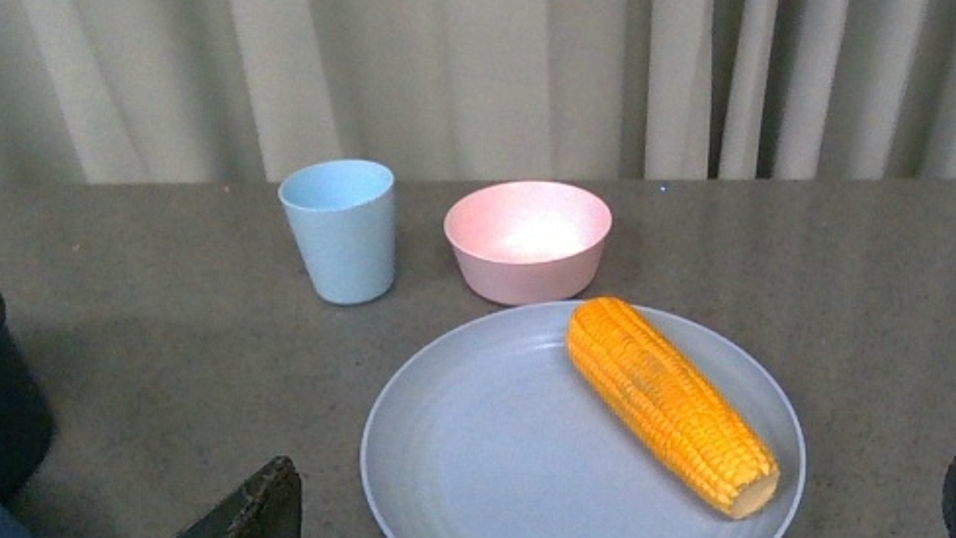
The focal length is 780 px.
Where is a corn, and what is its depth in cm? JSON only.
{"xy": [644, 378], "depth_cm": 41.1}
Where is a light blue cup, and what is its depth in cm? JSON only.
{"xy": [362, 251], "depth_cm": 53.5}
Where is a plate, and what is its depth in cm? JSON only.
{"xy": [509, 486], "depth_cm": 40.6}
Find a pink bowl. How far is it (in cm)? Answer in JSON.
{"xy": [526, 237], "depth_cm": 61.8}
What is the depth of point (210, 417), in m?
0.461
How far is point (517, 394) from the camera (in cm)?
46.5
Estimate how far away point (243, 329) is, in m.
0.539
